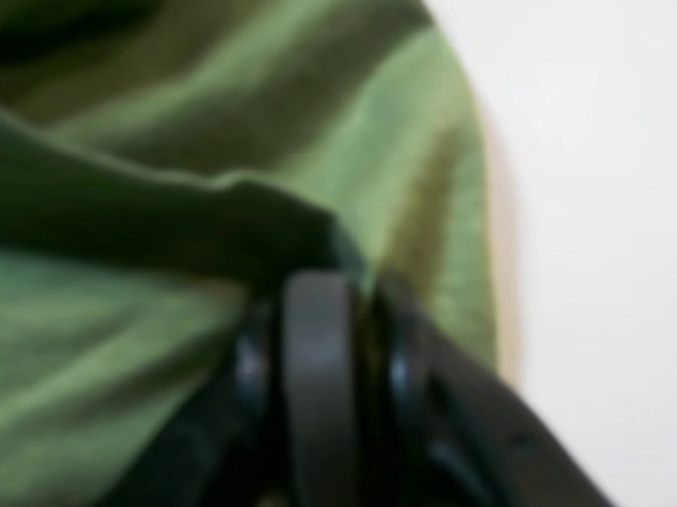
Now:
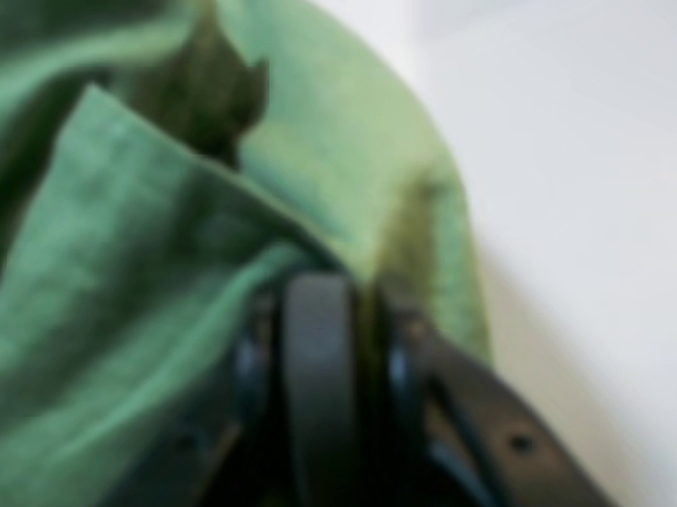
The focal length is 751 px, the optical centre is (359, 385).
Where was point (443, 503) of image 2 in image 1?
on the gripper
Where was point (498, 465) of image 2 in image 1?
on the gripper
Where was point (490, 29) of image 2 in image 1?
out of view
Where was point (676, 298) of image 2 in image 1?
out of view
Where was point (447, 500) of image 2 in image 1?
on the gripper
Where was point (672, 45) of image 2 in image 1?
out of view
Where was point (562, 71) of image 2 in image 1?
out of view
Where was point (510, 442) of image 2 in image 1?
on the gripper
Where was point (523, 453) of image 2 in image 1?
on the gripper
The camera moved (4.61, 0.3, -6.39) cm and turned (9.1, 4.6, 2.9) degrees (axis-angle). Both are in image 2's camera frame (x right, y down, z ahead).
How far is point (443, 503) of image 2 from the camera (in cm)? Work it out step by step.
In image 1: it moves with the camera, so can't triangulate
Depth ≈ 9.0 cm
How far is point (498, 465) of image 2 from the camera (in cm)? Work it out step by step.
In image 1: it moves with the camera, so can't triangulate
Depth ≈ 7.9 cm
